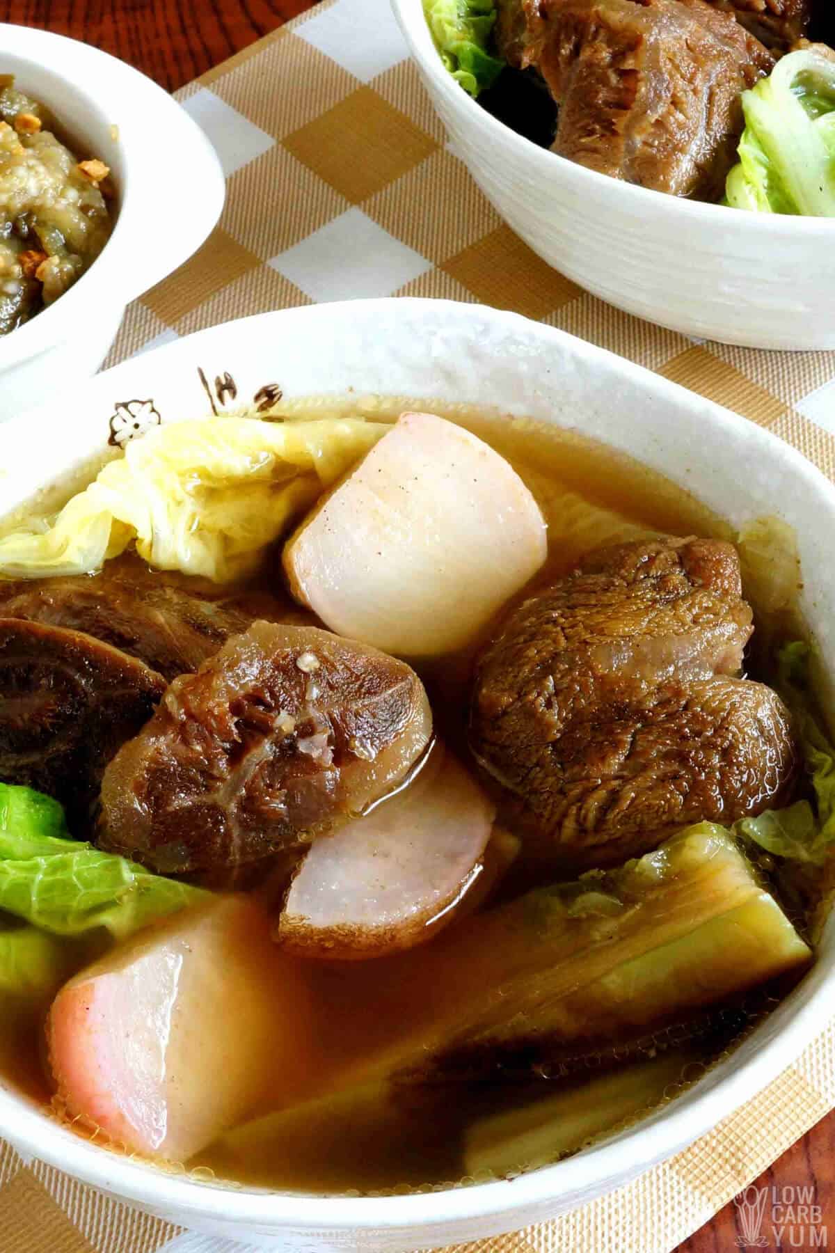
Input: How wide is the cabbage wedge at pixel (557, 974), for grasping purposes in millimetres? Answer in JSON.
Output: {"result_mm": 30}
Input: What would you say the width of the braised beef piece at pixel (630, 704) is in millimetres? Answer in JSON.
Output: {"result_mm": 59}
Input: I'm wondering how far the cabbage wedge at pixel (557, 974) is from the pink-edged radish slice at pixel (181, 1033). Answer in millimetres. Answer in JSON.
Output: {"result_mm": 66}
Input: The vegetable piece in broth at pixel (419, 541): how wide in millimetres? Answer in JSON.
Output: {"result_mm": 41}
